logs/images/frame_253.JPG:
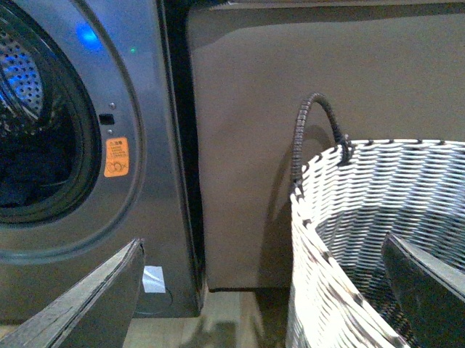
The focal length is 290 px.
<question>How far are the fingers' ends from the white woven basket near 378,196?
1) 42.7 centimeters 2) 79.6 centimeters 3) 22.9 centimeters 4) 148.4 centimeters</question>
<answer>1</answer>
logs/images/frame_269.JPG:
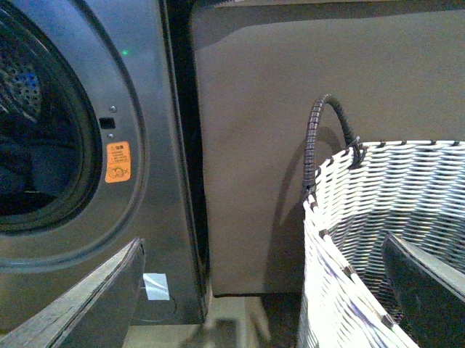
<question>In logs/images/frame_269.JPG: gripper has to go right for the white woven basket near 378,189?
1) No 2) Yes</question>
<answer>2</answer>
